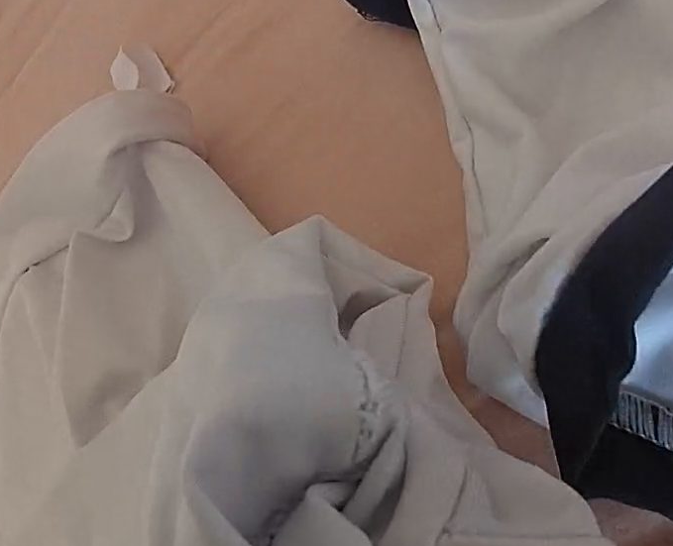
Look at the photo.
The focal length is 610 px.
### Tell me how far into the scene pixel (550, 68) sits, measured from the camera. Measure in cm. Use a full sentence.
Looking through the camera, pixel (550, 68) is about 11.8 centimetres away.

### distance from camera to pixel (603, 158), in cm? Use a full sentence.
In camera coordinates, pixel (603, 158) has a depth of 9.4 centimetres.

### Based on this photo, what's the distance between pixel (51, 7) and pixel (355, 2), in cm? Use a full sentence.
In the real scene, pixel (51, 7) and pixel (355, 2) are separated by 41.7 centimetres, point to point.

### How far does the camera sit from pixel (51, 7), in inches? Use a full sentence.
The range from the camera to pixel (51, 7) is 18.5 inches.

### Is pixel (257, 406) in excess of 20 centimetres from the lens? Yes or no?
No

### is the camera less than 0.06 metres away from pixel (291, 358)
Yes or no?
No

